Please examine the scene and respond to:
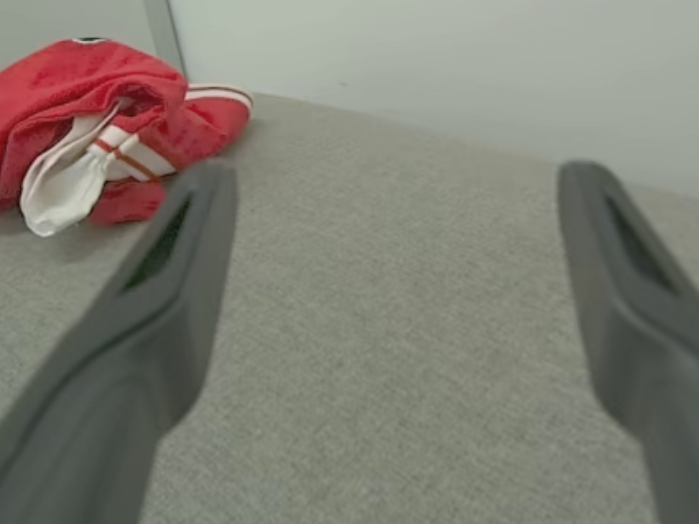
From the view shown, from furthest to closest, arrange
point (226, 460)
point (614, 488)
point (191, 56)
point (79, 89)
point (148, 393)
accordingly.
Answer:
point (191, 56), point (79, 89), point (226, 460), point (614, 488), point (148, 393)

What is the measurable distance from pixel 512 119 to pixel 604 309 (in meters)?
0.606

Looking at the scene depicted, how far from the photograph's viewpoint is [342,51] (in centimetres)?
76.9

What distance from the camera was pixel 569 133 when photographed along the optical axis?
63.3 centimetres

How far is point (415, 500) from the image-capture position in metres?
0.264

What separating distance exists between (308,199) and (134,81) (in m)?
0.110

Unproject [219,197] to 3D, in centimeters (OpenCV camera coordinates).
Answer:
(-1.6, -0.8, 10.2)

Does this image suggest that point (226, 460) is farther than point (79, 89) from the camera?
No

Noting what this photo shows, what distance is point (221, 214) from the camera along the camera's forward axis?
101 mm

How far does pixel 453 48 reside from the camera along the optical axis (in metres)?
0.673

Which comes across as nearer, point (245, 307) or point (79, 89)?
point (245, 307)

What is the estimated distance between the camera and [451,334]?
32.7cm

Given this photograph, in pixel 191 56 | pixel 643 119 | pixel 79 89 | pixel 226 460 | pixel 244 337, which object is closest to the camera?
pixel 226 460

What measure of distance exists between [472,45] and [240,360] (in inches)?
16.59

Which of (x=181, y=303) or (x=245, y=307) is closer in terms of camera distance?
(x=181, y=303)

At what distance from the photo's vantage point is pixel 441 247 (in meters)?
0.383

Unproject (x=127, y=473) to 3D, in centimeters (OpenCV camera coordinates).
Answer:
(-2.0, 1.9, 7.6)

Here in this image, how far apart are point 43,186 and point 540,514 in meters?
0.283

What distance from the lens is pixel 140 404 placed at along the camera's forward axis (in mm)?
80

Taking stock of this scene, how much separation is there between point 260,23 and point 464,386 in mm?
628

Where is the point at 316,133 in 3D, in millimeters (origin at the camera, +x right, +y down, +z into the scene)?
(-22, -87, 538)

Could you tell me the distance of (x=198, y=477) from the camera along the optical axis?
0.929ft

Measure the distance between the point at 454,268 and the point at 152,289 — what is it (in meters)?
0.288
